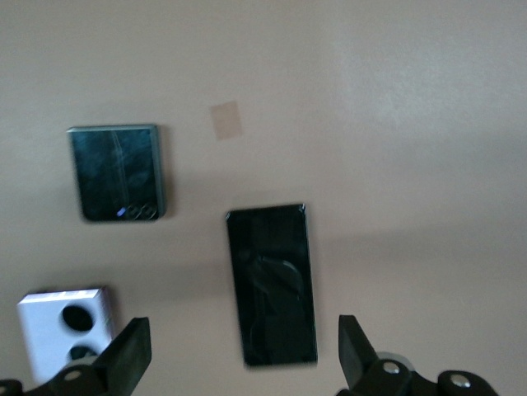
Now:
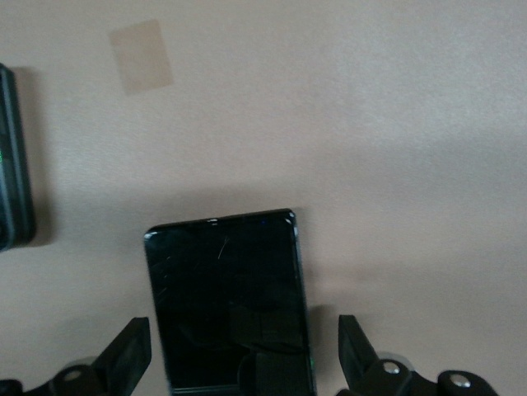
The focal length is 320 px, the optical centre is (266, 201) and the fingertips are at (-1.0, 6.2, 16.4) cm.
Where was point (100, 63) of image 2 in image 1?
[205, 123]
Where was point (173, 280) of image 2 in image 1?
[240, 242]
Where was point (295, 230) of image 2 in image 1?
[305, 216]
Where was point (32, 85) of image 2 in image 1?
[168, 133]
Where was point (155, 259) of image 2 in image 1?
[231, 229]
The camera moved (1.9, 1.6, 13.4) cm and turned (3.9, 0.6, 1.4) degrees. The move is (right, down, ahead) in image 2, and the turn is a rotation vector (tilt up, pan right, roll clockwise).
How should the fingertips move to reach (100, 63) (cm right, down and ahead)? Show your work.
Same point in image 1: (205, 123)
Lens distortion: small
Without the rotation = (205, 123) rotated by (-3.9, -0.6, -1.4) degrees = (201, 147)
Shift in x = 201 - 100 = 101 px
Pixels from centre = 201 - 266 = -65 px
Depth = (focal length × move right - pixels from centre × move ahead) / shift = (320 × 1.9 - (-65) × 13.4) / 101 = (608 - (-871)) / 101 = 1479 / 101 = 14.6 cm
Right of the camera = (x - centre x) × depth / focal length = (100 - 266) × 14.6 / 320 = -7.6 cm
Down from the camera = (y - centre y) × depth / focal length = (63 - 201) × 14.6 / 320 = -6.3 cm
Offset = (right, down, depth) - fingertips = (-7.6, -6.3, 14.6) - (-1.0, 6.2, 16.4) = (-6.6, -12.5, -1.8) cm
Between the fingers? no
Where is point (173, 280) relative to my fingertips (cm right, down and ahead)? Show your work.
Same point in image 1: (240, 242)
Lens distortion: small
Without the rotation = (240, 242) rotated by (-3.9, -0.6, -1.4) degrees = (238, 265)
Shift in x = 238 - 173 = 65 px
Pixels from centre = 238 - 266 = -28 px
Depth = (focal length × move right - pixels from centre × move ahead) / shift = (320 × 1.9 - (-28) × 13.4) / 65 = (608 - (-375.2)) / 65 = 983.2 / 65 = 15.1 cm
Right of the camera = (x - centre x) × depth / focal length = (173 - 266) × 15.1 / 320 = -4.4 cm
Down from the camera = (y - centre y) × depth / focal length = (280 - 201) × 15.1 / 320 = 3.7 cm
Offset = (right, down, depth) - fingertips = (-4.4, 3.7, 15.1) - (-1.0, 6.2, 16.4) = (-3.4, -2.5, -1.3) cm
Between the fingers? no
